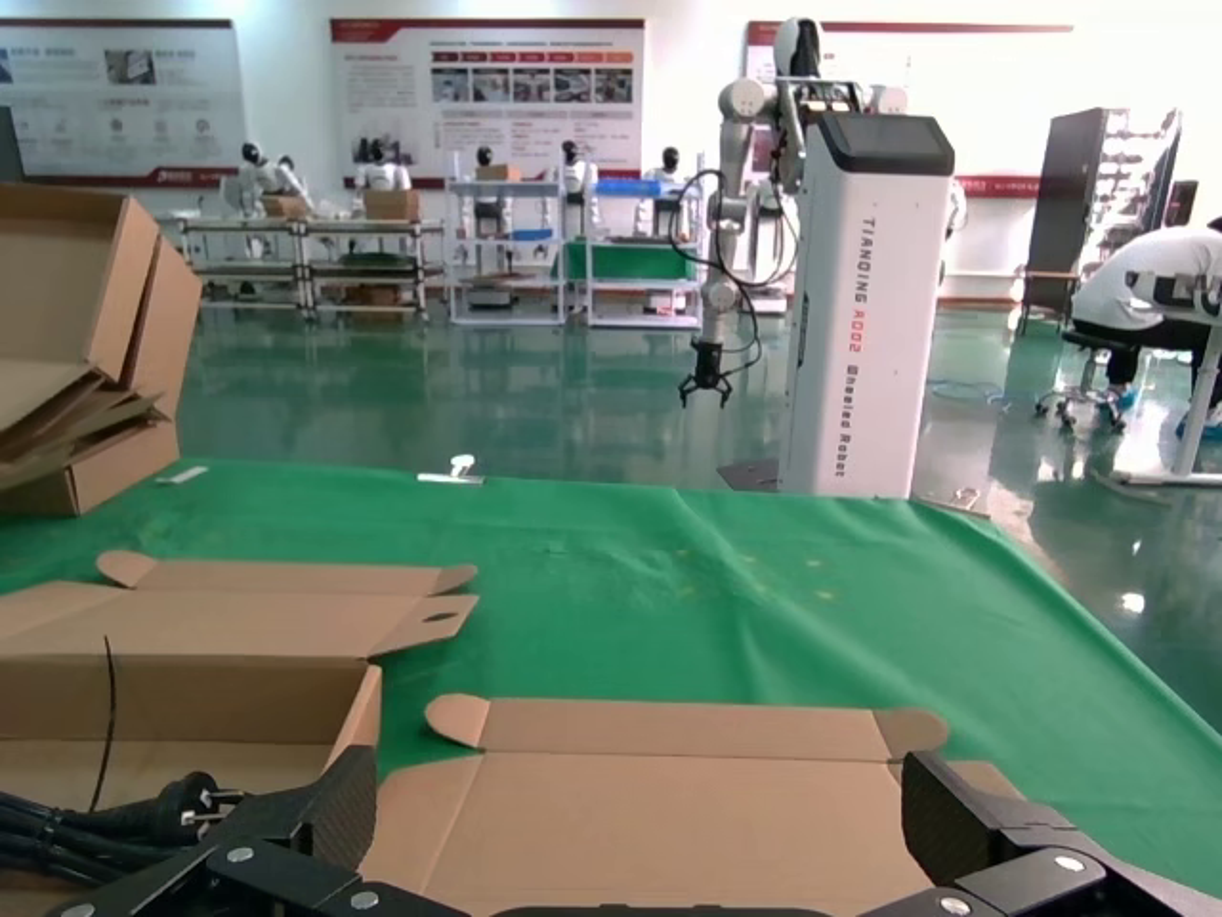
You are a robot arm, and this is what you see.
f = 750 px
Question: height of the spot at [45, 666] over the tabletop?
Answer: 5.0 cm

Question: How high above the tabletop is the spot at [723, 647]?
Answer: 0.0 cm

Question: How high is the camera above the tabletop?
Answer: 31.1 cm

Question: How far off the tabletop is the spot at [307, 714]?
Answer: 2.3 cm

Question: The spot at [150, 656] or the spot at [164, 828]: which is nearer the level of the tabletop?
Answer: the spot at [164, 828]

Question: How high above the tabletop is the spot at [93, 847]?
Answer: 2.7 cm

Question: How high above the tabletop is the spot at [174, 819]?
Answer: 3.3 cm

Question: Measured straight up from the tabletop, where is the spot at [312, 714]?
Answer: 2.3 cm

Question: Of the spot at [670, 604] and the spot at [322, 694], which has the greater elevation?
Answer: the spot at [322, 694]

